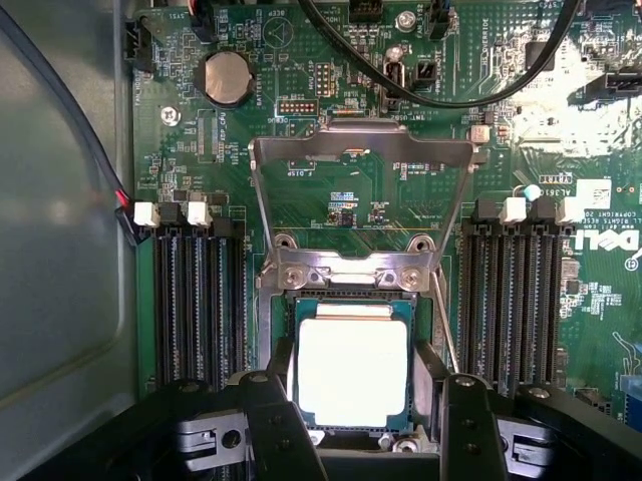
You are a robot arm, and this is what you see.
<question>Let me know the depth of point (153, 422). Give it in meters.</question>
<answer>0.088 m</answer>
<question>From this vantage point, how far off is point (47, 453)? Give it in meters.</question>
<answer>0.123 m</answer>
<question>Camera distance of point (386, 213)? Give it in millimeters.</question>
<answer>160 mm</answer>
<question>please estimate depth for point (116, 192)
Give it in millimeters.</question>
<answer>152 mm</answer>
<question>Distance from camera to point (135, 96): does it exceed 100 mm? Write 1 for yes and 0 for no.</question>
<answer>1</answer>
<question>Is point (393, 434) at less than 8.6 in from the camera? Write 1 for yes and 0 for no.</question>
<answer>1</answer>
